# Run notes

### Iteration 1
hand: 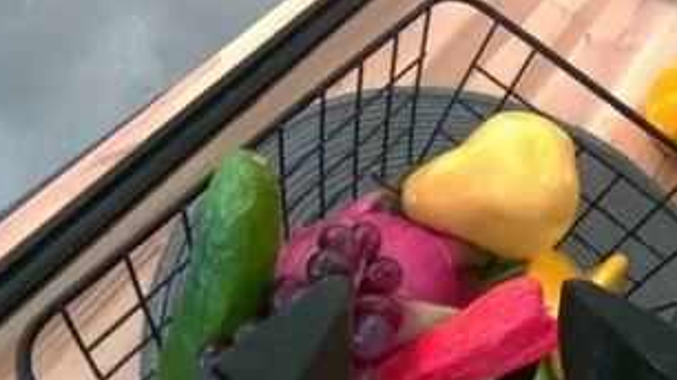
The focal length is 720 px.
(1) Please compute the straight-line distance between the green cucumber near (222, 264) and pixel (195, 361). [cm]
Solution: 4.3 cm
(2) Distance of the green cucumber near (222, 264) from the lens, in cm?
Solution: 29.1 cm

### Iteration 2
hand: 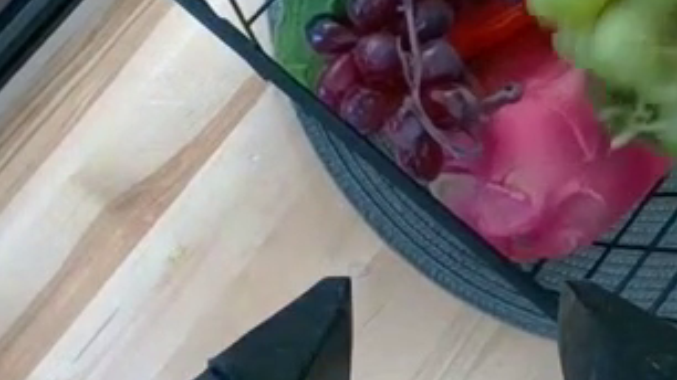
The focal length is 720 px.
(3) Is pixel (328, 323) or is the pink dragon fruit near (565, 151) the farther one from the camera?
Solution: the pink dragon fruit near (565, 151)
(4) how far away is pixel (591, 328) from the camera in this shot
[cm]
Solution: 8.9 cm
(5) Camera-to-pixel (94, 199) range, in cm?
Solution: 33.9 cm
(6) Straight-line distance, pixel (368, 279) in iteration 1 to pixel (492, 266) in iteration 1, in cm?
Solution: 10.6 cm

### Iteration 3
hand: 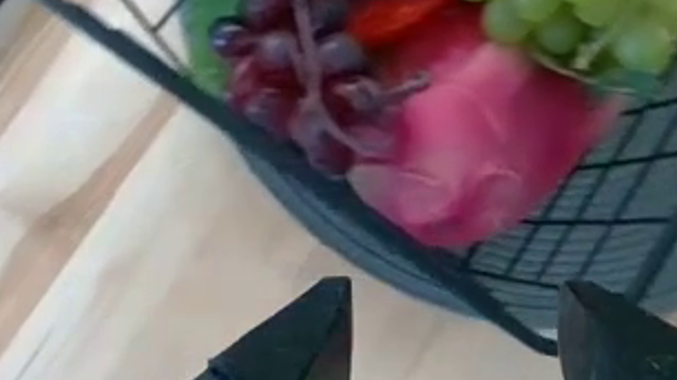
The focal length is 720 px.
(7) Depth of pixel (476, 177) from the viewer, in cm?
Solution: 25.4 cm
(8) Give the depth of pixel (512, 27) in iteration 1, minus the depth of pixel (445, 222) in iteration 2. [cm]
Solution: 15.9 cm

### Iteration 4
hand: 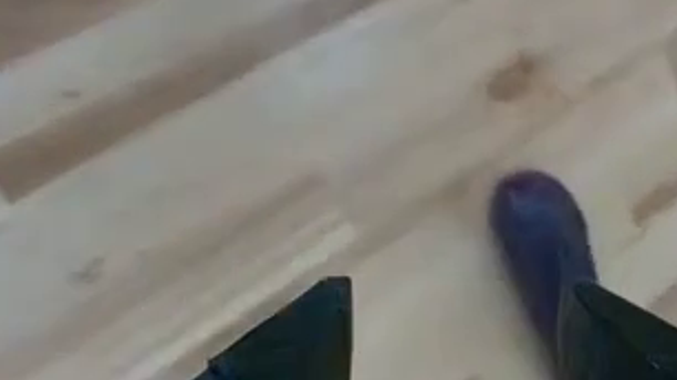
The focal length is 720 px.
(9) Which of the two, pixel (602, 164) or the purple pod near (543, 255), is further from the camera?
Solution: pixel (602, 164)

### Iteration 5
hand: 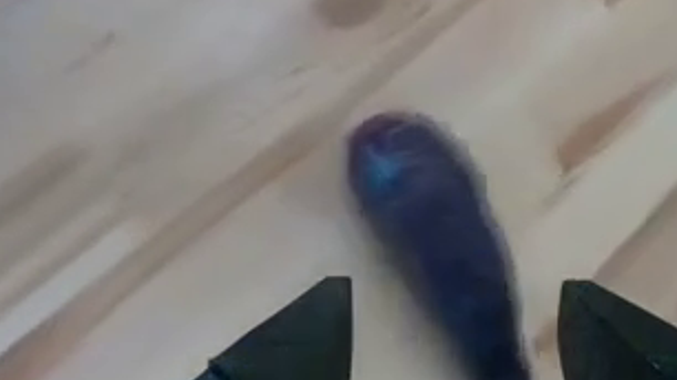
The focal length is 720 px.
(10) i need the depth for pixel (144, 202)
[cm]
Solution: 23.7 cm
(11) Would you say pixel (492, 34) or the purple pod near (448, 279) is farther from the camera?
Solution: pixel (492, 34)
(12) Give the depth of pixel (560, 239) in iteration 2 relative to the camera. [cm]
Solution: 26.6 cm
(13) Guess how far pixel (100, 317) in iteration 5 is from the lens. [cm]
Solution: 23.4 cm
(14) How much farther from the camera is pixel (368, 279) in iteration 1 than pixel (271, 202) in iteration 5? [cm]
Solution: 5.6 cm
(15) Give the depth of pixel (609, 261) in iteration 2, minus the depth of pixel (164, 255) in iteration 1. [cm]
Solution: -8.3 cm
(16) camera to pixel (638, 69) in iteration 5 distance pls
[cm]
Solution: 31.4 cm
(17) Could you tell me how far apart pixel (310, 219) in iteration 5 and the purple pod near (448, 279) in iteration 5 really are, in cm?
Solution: 5.4 cm
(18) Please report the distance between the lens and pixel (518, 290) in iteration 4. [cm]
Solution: 36.7 cm
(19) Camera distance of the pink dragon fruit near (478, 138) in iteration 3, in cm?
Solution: 25.2 cm
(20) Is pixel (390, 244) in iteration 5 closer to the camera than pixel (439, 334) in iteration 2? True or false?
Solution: true
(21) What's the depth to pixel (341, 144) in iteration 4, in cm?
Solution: 32.8 cm
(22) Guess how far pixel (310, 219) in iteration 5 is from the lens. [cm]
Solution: 25.9 cm
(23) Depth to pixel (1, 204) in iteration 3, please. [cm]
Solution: 33.6 cm
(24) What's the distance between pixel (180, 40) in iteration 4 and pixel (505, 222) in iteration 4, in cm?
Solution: 16.9 cm
